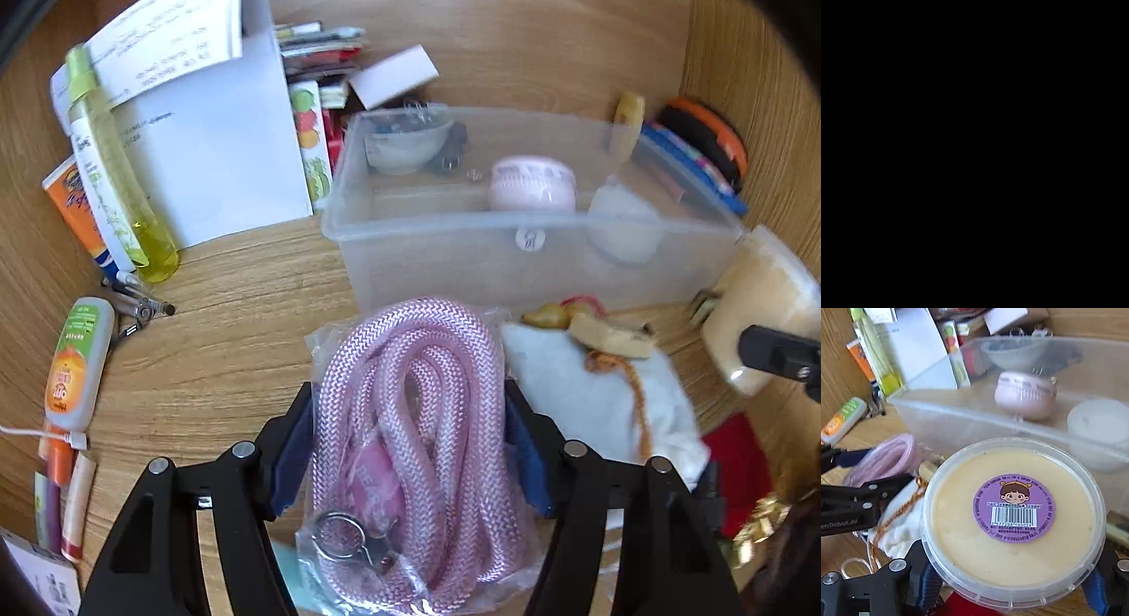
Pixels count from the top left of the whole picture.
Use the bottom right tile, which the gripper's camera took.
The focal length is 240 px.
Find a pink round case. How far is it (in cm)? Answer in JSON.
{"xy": [1025, 392], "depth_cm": 20.7}
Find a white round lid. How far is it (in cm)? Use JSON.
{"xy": [1103, 425], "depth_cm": 18.5}
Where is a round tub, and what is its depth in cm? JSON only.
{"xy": [1014, 520], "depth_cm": 7.9}
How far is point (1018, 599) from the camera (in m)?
0.064
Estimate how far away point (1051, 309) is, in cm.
32.2
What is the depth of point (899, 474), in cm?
19.0
